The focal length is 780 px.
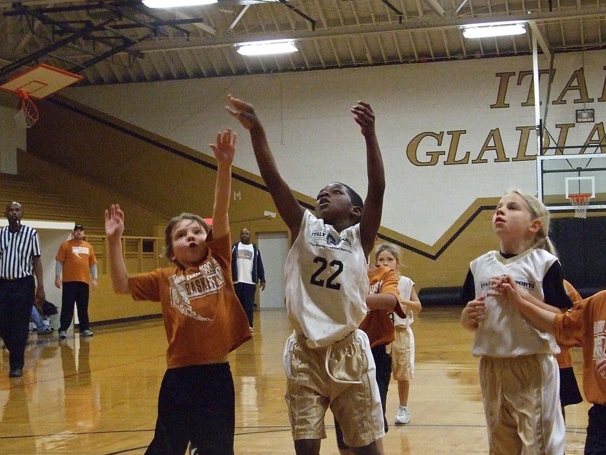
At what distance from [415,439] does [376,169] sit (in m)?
2.56

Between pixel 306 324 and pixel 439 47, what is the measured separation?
648 inches

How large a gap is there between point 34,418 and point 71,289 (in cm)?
690

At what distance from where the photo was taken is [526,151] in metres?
18.2

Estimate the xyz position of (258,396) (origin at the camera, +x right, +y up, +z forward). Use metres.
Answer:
(-0.40, -1.53, 7.04)

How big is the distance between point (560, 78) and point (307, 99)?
6105 millimetres

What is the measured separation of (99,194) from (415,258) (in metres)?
8.52

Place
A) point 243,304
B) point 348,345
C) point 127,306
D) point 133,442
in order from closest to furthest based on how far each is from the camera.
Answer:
point 348,345 < point 133,442 < point 243,304 < point 127,306

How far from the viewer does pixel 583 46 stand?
58.5 ft

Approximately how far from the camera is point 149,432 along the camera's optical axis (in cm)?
566

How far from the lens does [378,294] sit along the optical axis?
407 cm

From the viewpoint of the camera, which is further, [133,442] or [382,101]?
[382,101]

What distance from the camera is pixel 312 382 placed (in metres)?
3.19

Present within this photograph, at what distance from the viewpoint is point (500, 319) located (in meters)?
3.40

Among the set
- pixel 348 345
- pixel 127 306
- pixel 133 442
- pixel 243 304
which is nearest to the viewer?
pixel 348 345

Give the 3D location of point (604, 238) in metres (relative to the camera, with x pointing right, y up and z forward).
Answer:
(6.60, -0.24, 16.97)

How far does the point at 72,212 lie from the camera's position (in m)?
19.5

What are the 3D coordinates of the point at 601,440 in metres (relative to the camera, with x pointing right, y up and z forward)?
(1.11, -0.79, 2.88)

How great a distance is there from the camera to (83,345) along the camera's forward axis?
1210 centimetres

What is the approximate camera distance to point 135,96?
21193 mm

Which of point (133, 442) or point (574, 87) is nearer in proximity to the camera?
point (133, 442)

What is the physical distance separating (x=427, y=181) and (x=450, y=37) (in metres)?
3.43

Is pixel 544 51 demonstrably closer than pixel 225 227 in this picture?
No
